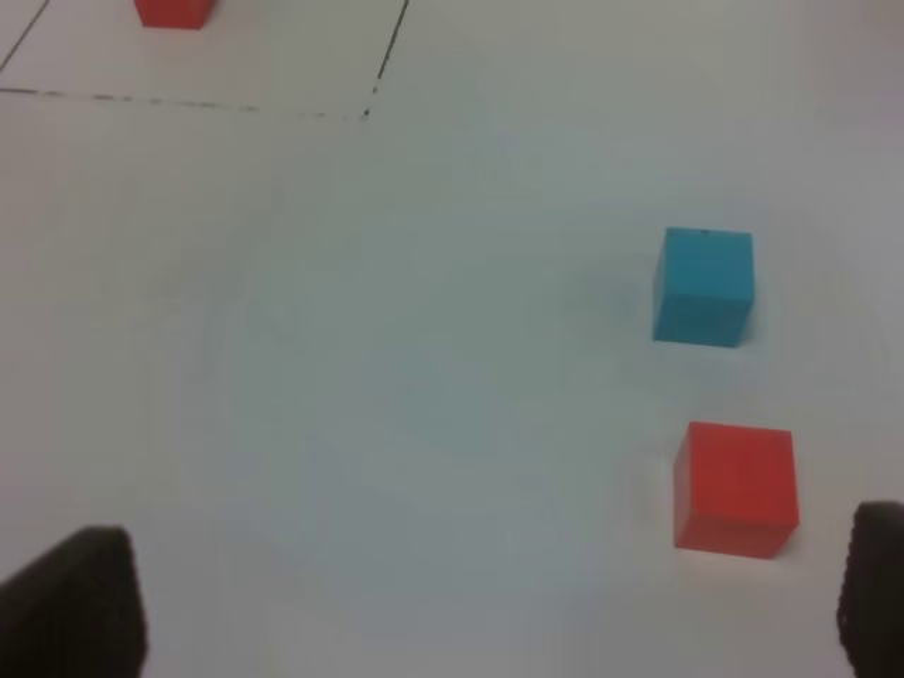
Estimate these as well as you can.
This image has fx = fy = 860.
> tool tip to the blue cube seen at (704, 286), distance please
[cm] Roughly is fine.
Around 30 cm.
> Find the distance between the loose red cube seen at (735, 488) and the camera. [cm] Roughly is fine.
Around 34 cm.
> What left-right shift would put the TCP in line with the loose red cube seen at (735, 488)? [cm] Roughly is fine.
11 cm right.
